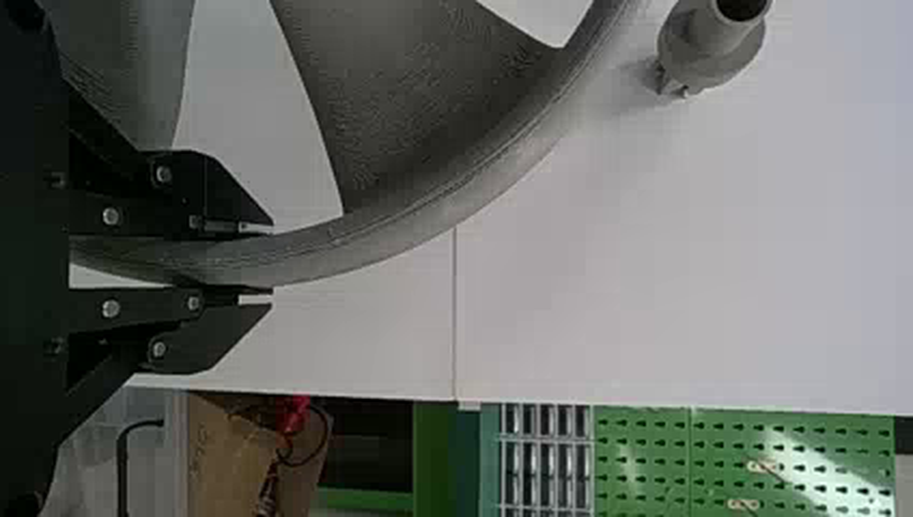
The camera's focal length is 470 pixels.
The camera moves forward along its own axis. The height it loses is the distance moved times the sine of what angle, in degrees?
83°.
